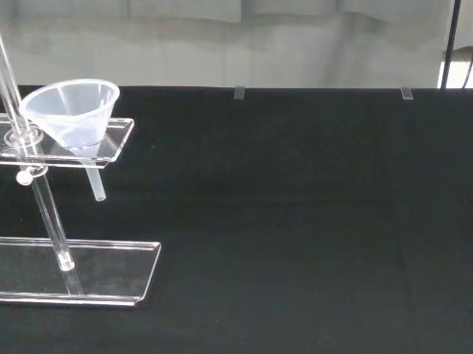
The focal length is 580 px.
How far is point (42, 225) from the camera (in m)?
0.753
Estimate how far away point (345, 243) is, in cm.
74.2
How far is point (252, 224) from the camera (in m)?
0.768
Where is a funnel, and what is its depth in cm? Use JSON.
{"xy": [72, 108], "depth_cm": 56.6}
